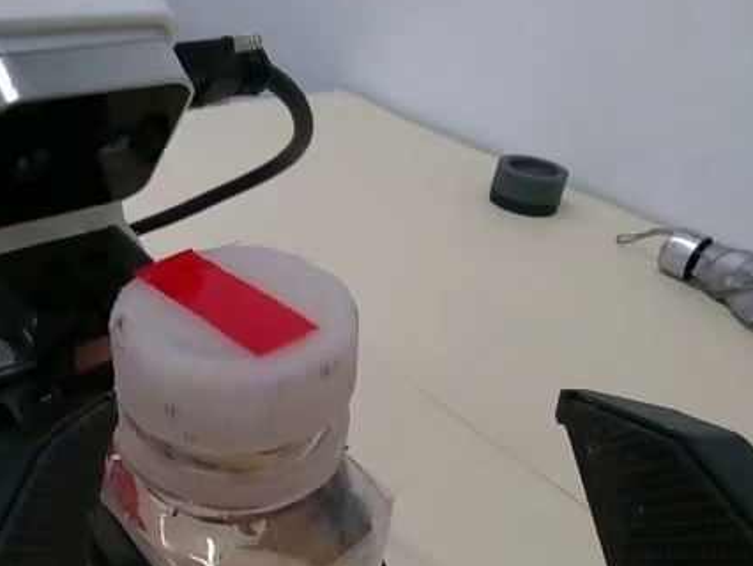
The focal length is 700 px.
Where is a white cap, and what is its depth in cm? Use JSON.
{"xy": [197, 391], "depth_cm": 10.4}
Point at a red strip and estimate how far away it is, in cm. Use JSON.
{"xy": [244, 312], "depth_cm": 11.7}
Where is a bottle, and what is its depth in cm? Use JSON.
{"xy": [232, 483], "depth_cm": 11.4}
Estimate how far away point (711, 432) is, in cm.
7.8
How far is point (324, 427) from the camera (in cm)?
11.5
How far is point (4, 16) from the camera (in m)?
0.124
